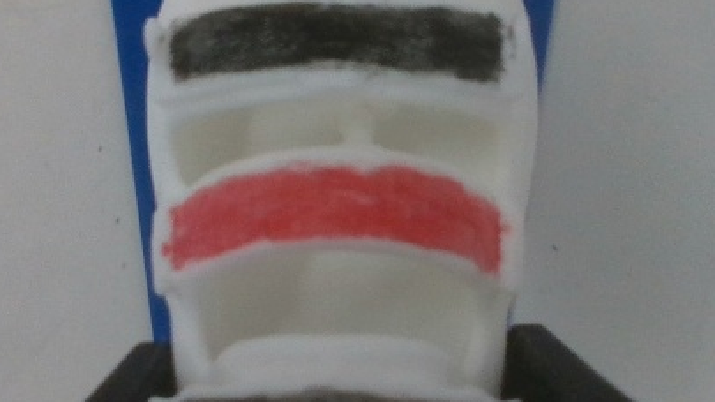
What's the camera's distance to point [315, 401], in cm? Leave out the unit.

8.0

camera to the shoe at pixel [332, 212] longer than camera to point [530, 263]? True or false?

false

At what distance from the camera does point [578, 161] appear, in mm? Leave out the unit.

202

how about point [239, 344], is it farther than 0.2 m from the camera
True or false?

false

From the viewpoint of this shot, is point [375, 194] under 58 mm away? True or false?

false

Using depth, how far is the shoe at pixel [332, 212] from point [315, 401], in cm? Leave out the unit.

2.0

